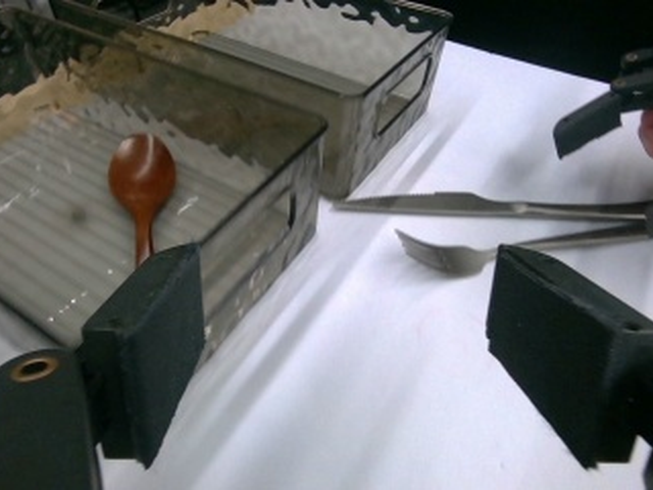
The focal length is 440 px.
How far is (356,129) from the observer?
25.2 cm

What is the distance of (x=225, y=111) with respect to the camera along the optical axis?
0.818 ft

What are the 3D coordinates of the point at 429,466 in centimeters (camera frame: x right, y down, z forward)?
(4.3, 9.3, 18.7)

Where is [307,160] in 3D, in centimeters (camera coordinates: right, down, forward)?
(-1.0, -4.1, 21.2)

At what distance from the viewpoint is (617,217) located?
29.5 centimetres

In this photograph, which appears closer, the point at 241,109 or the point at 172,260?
the point at 172,260

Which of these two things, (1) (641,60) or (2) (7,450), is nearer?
(2) (7,450)

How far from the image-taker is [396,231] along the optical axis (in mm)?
274

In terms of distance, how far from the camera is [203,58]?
0.27 metres

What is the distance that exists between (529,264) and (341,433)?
0.14m

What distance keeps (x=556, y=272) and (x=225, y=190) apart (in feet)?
0.77

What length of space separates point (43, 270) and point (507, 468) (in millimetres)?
254

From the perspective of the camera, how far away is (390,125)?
302mm

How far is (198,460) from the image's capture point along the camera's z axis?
0.596ft

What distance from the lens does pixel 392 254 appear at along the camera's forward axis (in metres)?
0.27

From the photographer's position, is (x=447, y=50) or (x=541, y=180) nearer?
(x=541, y=180)

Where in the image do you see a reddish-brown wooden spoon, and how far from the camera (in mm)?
(143,182), 265 mm

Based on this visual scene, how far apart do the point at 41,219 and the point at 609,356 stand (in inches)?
11.69
